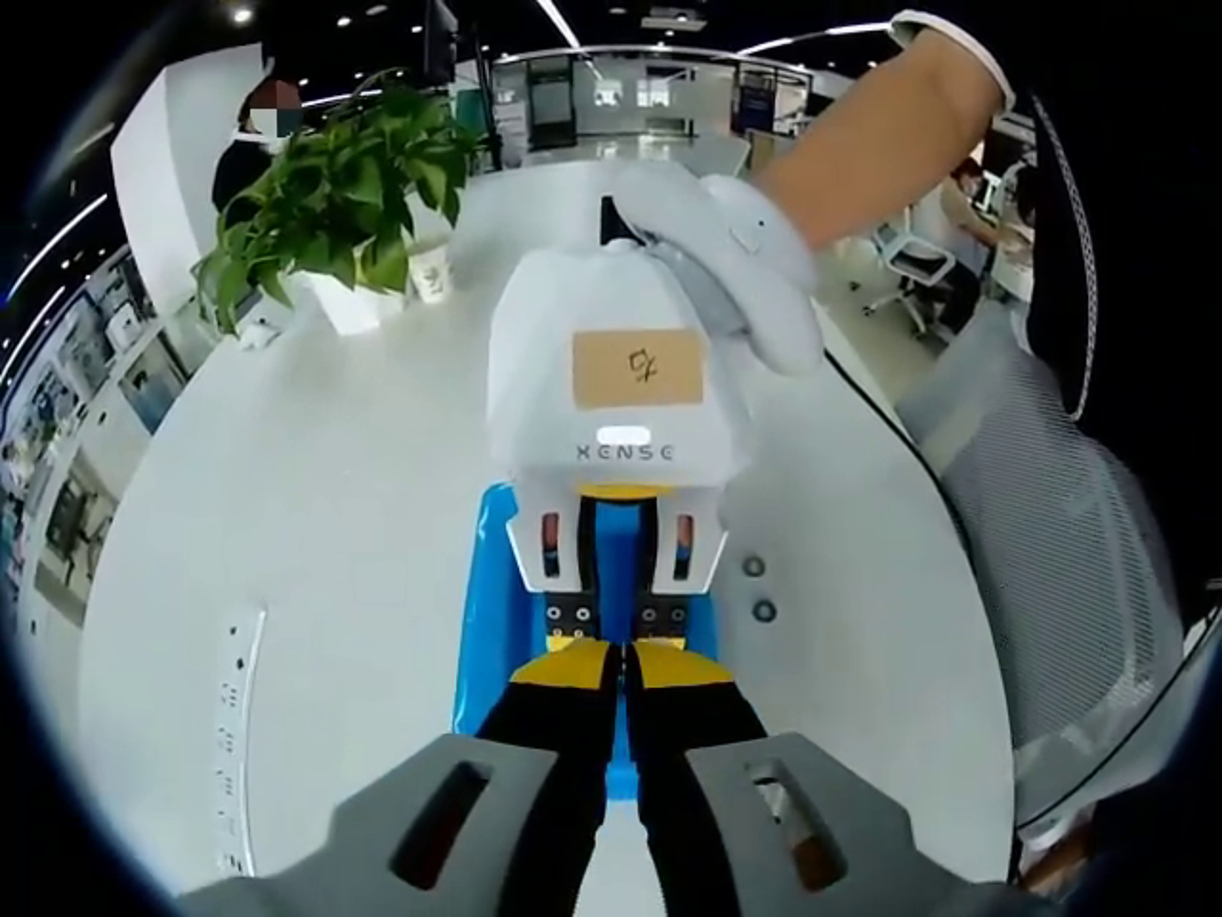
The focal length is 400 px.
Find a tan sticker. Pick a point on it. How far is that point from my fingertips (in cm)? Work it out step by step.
Where the fingertips would meet: at (628, 649), depth ≈ 11.6 cm
Tan sticker: at (621, 367), depth ≈ 7.5 cm
Ahead = object depth − fingertip depth = 7.5 − 11.6 = -4.1 cm
Right of the fingertips ≈ -0.3 cm
Down from the fingertips ≈ -7.6 cm
Distance = √(ahead² + right² + down²) = √((-4.1)² + (-0.3)² + (-7.6)²) = 8.6 cm
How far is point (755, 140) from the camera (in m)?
3.411
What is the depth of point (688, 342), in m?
0.075
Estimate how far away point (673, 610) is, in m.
0.158
